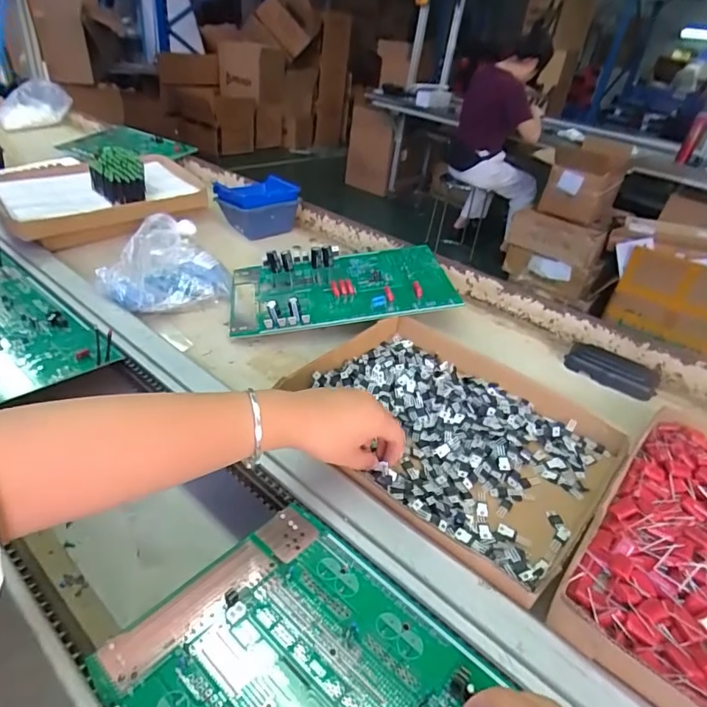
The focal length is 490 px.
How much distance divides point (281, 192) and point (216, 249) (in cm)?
16.3

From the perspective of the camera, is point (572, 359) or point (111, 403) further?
point (572, 359)

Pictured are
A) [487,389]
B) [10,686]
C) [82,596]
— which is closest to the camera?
[10,686]

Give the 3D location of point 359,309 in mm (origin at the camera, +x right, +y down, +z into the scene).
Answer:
(9, -60, 661)

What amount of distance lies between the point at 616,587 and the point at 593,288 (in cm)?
251.8

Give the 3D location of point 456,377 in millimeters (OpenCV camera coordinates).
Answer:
(125, 29, 591)

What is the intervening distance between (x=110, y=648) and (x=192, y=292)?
47.2 centimetres

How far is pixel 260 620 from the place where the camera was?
1.122 ft

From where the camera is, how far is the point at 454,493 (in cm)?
44.8

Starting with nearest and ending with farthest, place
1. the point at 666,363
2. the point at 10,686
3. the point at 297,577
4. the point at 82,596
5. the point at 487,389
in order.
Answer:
the point at 10,686, the point at 297,577, the point at 82,596, the point at 487,389, the point at 666,363

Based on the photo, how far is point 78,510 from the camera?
299 mm

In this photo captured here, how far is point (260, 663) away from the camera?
0.319 m

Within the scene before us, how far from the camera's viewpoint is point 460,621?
1.163ft

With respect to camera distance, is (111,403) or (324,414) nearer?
(111,403)

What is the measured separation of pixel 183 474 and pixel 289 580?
0.385 feet

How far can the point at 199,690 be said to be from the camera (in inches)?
11.92

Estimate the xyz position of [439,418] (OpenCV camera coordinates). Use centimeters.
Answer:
(9.0, 6.8, 51.0)

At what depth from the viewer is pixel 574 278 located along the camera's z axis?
2.478 metres

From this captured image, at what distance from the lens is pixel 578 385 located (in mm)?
625

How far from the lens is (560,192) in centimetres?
250.0

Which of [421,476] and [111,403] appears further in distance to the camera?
[421,476]

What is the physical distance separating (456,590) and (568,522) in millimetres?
139

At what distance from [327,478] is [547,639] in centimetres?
20.8
